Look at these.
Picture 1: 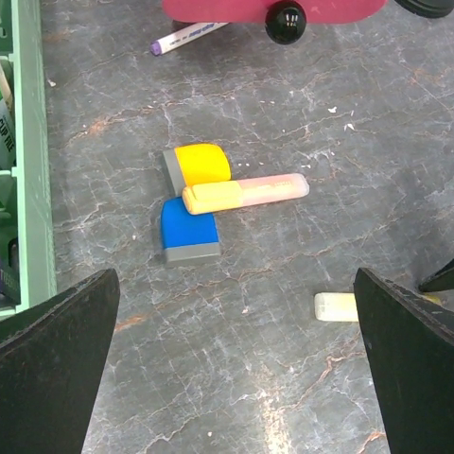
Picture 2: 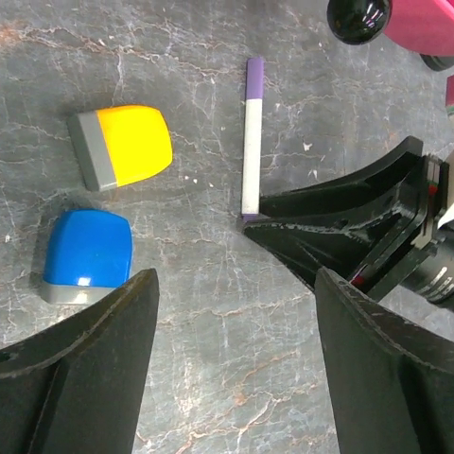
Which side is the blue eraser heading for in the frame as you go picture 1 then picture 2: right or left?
left

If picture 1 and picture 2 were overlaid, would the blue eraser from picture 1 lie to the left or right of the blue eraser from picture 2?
right

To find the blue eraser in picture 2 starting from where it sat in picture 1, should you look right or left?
left

